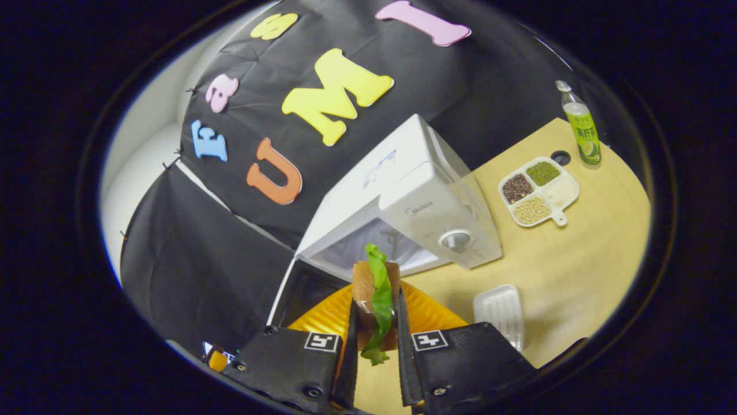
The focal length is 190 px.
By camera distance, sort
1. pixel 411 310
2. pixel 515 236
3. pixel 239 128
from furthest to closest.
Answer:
pixel 239 128 > pixel 515 236 > pixel 411 310

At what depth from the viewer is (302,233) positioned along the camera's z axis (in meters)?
1.005

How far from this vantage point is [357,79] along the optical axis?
1.446 feet

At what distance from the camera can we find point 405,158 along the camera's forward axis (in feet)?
0.782

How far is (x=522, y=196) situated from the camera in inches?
11.72

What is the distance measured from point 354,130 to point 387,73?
25.4 centimetres

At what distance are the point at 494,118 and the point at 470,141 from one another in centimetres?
13.3

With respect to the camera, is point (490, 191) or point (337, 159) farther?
point (337, 159)

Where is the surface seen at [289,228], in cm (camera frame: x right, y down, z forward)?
(-47.4, 11.2, 100.0)

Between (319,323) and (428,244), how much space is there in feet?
0.665

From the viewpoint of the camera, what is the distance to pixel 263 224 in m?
1.030

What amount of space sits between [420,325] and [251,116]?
88.3 cm

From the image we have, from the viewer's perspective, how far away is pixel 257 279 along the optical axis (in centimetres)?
77.8

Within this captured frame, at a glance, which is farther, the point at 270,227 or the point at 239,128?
the point at 270,227

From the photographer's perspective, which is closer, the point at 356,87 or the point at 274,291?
the point at 356,87

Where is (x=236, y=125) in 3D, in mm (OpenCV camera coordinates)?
(-609, -445, 584)

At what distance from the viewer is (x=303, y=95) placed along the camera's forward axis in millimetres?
503

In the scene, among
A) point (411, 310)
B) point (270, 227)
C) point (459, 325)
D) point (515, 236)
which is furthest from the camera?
point (270, 227)

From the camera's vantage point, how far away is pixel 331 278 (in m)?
0.437

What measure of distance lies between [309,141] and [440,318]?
706mm

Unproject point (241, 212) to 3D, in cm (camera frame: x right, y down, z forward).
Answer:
(-84.9, 1.0, 100.0)

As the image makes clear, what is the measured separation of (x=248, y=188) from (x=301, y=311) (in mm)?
815

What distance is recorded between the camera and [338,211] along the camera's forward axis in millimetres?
341
